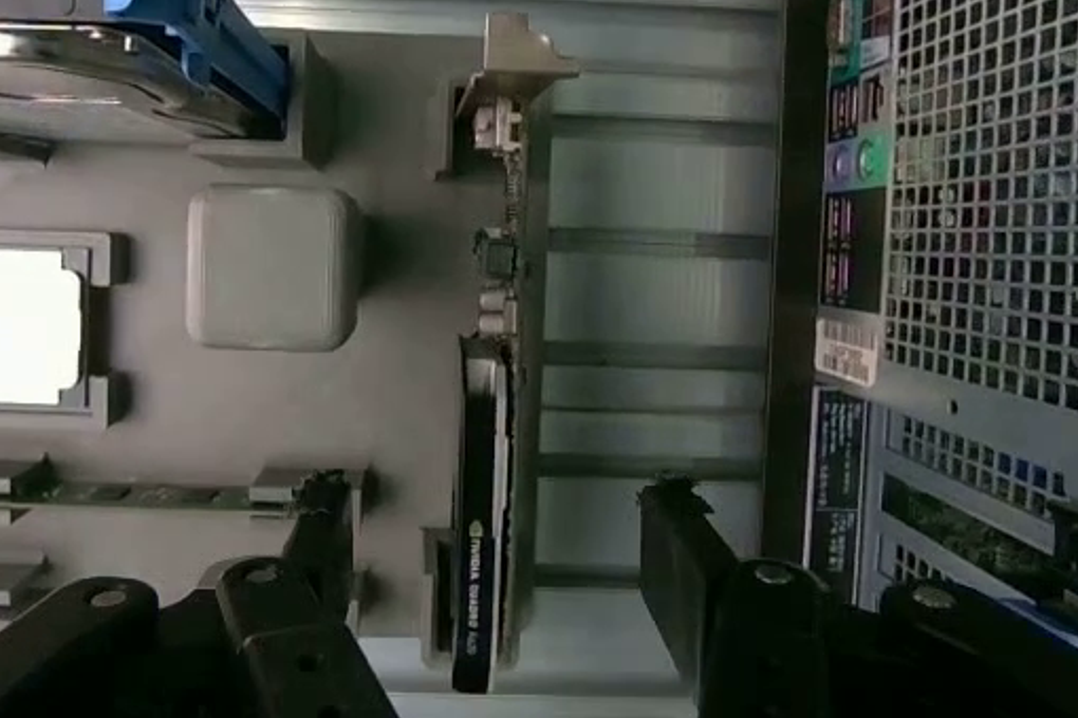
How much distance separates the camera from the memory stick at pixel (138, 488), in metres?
The memory stick at pixel (138, 488) sits 0.277m from the camera.
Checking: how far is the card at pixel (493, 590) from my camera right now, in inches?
Looking through the camera, the card at pixel (493, 590) is about 8.4in away.
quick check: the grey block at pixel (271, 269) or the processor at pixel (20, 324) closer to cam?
Comparing the grey block at pixel (271, 269) and the processor at pixel (20, 324), the smaller distance from the camera belongs to the grey block.
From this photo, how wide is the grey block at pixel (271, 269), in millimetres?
The true width of the grey block at pixel (271, 269) is 30mm.
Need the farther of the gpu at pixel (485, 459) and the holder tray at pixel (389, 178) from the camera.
Between the holder tray at pixel (389, 178) and the gpu at pixel (485, 459), the one that lies farther from the camera is the holder tray.
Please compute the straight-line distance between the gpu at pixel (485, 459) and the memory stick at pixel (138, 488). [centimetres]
The direct distance between the gpu at pixel (485, 459) and the memory stick at pixel (138, 488) works out to 13.3cm.
